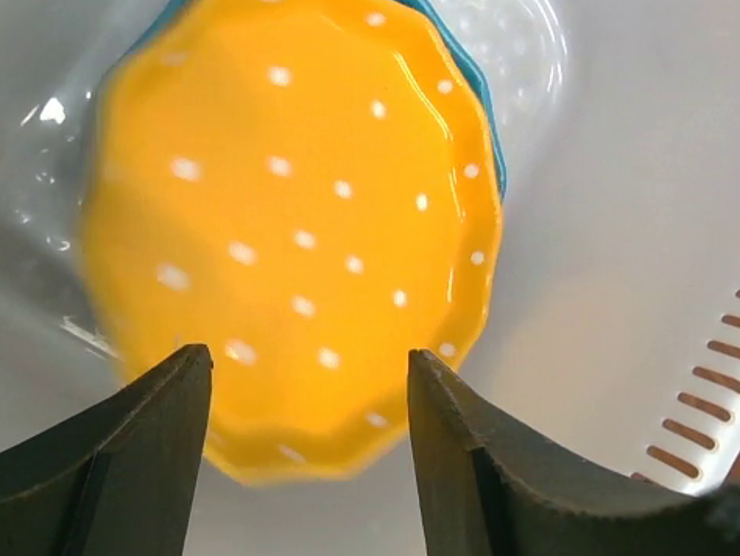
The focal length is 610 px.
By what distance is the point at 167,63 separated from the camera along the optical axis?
19.3 centimetres

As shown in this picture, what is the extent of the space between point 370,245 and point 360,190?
22 mm

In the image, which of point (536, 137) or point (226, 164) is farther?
point (536, 137)

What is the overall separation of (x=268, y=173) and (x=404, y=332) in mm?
90

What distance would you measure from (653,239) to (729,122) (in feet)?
0.20

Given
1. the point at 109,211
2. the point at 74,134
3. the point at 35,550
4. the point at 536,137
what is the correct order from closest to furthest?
the point at 35,550, the point at 109,211, the point at 74,134, the point at 536,137

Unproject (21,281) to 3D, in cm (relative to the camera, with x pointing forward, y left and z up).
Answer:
(22.6, 13.4, -0.1)

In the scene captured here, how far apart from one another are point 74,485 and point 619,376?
228mm

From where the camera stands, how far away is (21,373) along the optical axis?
0.23 meters

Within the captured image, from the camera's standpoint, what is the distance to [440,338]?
0.891ft

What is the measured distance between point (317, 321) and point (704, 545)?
0.663ft

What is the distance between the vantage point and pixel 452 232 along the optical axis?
0.873 ft

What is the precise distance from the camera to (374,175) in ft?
0.79

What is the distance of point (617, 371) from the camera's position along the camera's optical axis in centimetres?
25.5

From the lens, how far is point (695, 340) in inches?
9.50

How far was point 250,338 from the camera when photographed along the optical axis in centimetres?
22.1

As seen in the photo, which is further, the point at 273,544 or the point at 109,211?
the point at 273,544

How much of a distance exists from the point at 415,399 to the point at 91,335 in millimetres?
164

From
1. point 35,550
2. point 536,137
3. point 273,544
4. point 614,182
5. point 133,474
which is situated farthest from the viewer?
point 536,137

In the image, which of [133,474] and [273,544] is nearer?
[133,474]

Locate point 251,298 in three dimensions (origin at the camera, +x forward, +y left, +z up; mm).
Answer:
(220, 43, -7)

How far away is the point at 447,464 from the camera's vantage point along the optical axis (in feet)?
0.33

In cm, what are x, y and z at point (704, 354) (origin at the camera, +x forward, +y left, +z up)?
(23.7, -12.8, -2.9)
